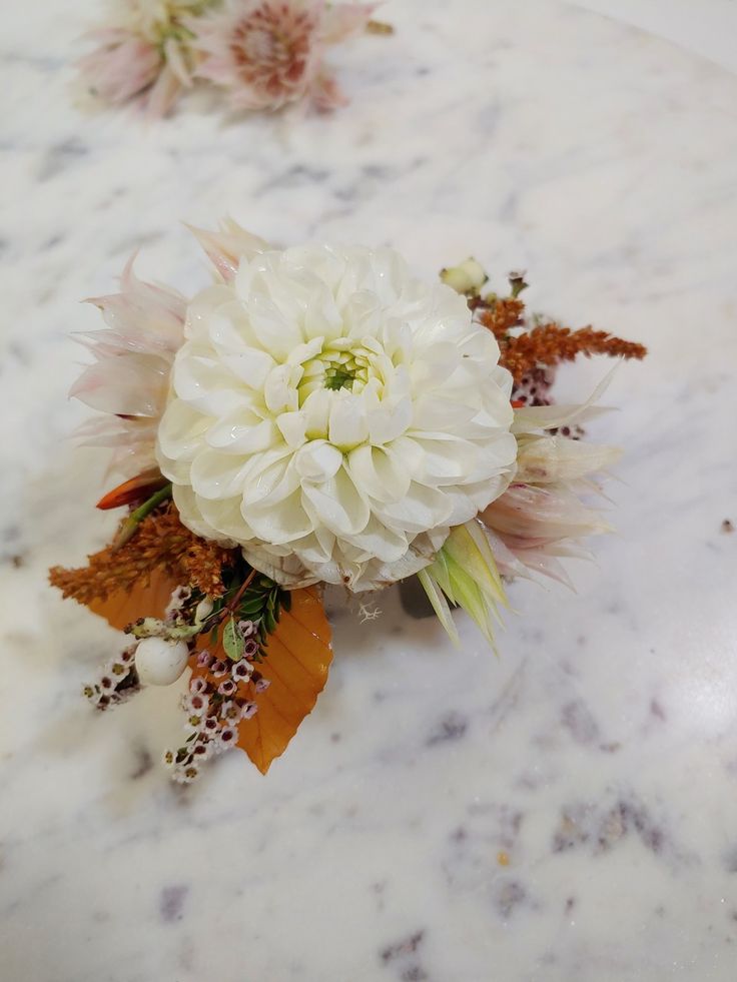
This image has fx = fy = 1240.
depth of the floral arrangement near (x=318, y=469)
A: 46.8 cm
B: 27.4 cm
B: 27.4 cm
need distance the floral arrangement near (x=318, y=469) to the dried pink bloom near (x=130, y=369)
A: 6.4 cm
B: 2.0 cm
C: 4.3 cm
D: 3.0 cm
A: 6.4 cm
Compute the norm of the vector from the spot at pixel (x=343, y=508) to the pale pink petal near (x=124, y=385).
A: 12.1 cm
B: 6.8 cm
C: 21.4 cm
B: 6.8 cm
I'd like the distance from the camera to the dried pink bloom near (x=130, y=369).
A: 30.7 cm
B: 21.3 cm
A: 30.7 cm
Need depth of the pale pink petal near (x=124, y=385) from the camera.
A: 30.8 cm
B: 19.0 cm
A: 30.8 cm
Taking depth into account, what's the distance between the spot at pixel (x=680, y=461) and the spot at pixel (x=679, y=475)? Report lengths in centimetres.
0.5 cm
Need depth of the spot at pixel (x=343, y=508) from the camera.
A: 16.1 cm
B: 28.0 cm
C: 9.2 cm
B: 28.0 cm
Where along the depth axis is the spot at pixel (x=680, y=461), counting from the camera?
A: 19.1 cm
B: 37.7 cm
B: 37.7 cm
